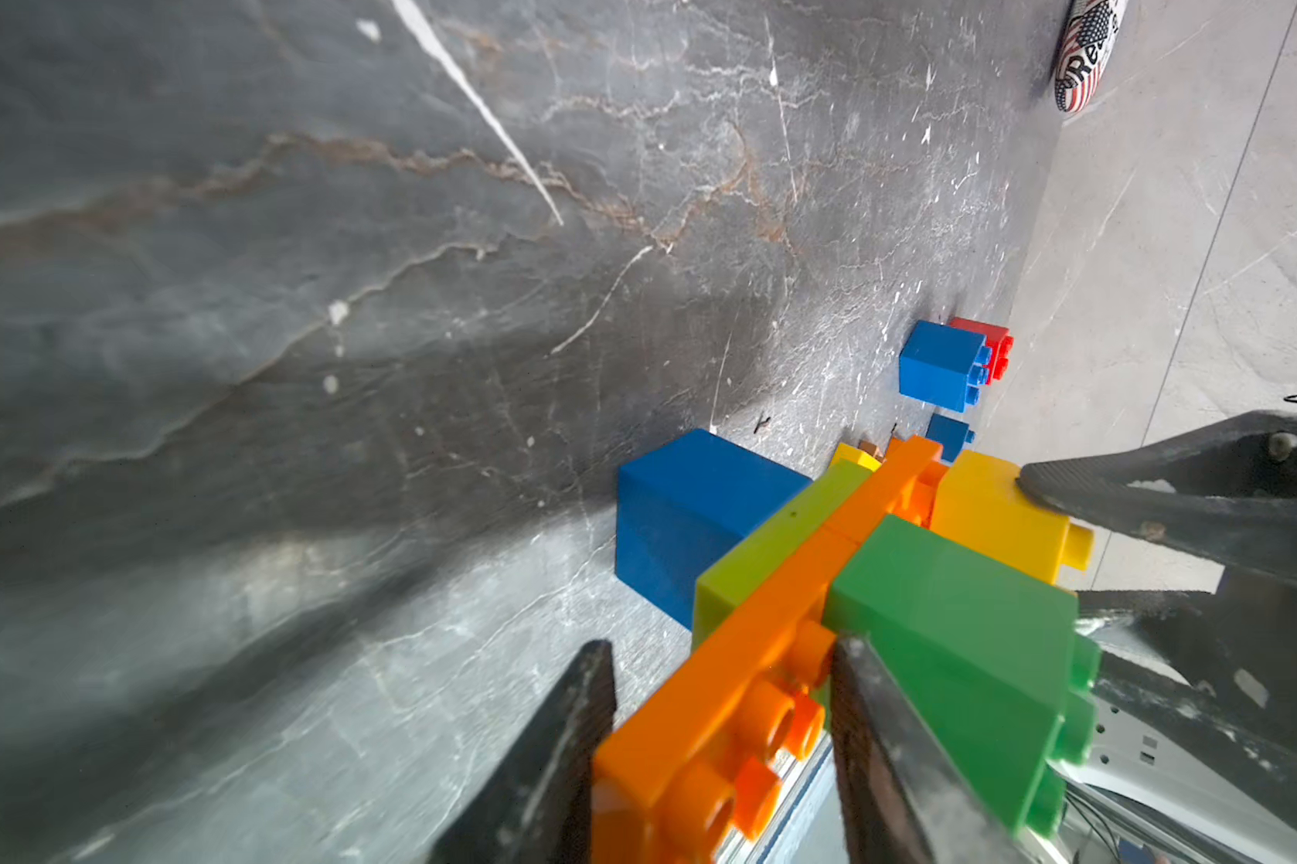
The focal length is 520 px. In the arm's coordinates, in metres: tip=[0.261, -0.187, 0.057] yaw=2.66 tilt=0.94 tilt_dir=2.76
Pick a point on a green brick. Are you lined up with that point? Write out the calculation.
Green brick: pixel (966, 627)
Going straight down, the gripper lands at: (563, 566)
Gap right in the image ≈ 0.020 m
Gap up in the image ≈ 0.015 m (measured parallel to the ground, though from here the point appears below the landing spot)
Image right, in the arm's axes = (cos(yaw), sin(yaw)) = (cos(2.66), sin(2.66)) = (-0.886, 0.463)
Image up, in the arm's axes = (-sin(yaw), cos(yaw)) = (-0.463, -0.886)
Move = gap right * image right + gap up * image up = 0.020 * (-0.886, 0.463) + 0.015 * (-0.463, -0.886) = (-0.025, -0.004) m
Goal = tip + move = (0.261, -0.187) + (-0.025, -0.004) = (0.236, -0.191) m
Distance to move = sqrt((-0.025)^2 + (-0.004)^2) = 0.025 m
Lined up (within 0.02 m)? 0.025 >= 0.02, so no
